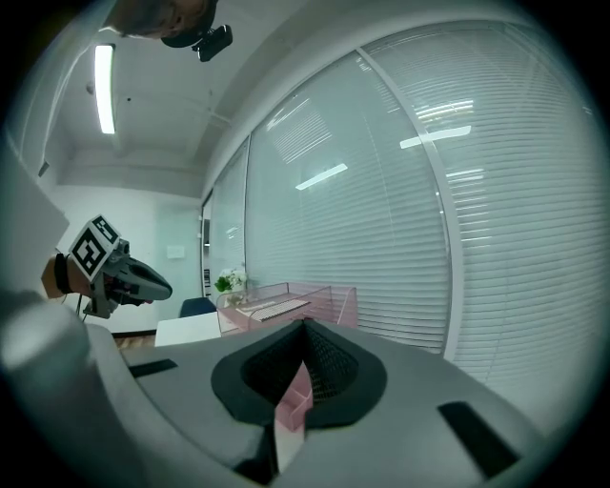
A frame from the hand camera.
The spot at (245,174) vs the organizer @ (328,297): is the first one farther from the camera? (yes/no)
yes
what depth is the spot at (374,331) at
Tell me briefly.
About 0.43 m from the camera.
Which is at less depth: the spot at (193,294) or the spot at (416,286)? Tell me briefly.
The spot at (416,286) is the nearer one.
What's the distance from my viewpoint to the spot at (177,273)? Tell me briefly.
Close to 2.00 m.
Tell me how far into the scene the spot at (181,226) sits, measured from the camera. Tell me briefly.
2.19 m or so.
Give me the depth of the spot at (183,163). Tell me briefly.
2.36 m, roughly.
